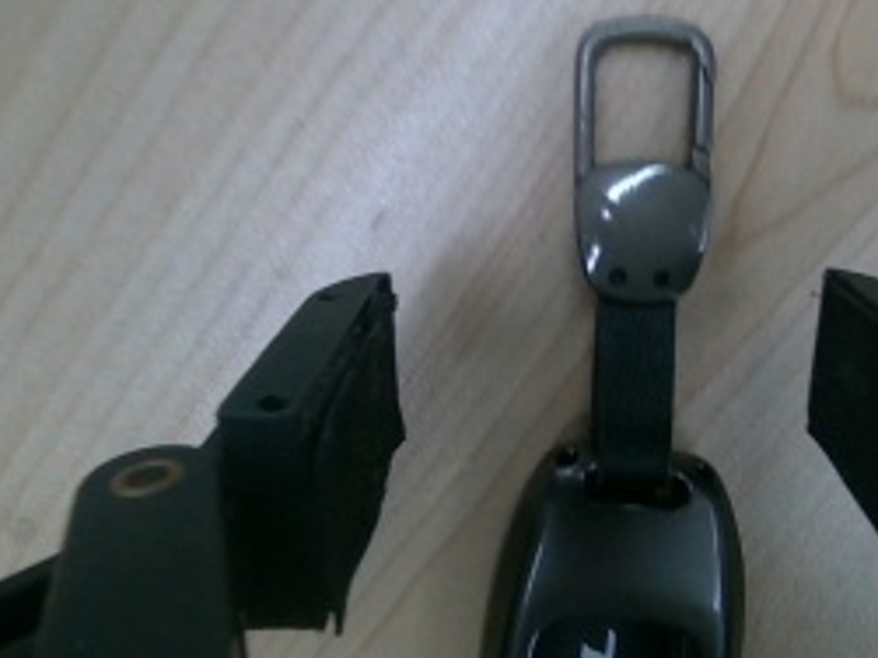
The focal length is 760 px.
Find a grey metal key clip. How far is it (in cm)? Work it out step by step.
Position in the image: (638, 197)
Edges: (636, 298), (648, 19)
Size in pixels = √((648 − 636)² + (298 − 19)²) = 279 px
Actual size ≈ 4.3 cm
Distance = focal length × actual size ÷ size in pixels = 760 × 4.3 ÷ 279 = 11.7 cm
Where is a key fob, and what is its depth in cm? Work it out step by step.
Position in the image: (617, 593)
Edges: (498, 575), (739, 575)
Size in pixels = 739 − 498 = 241 px
Actual size ≈ 3.9 cm
Distance = focal length × actual size ÷ size in pixels = 760 × 3.9 ÷ 241 = 12.3 cm
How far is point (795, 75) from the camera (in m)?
0.120
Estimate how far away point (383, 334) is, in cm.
9.4
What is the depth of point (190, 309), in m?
0.129
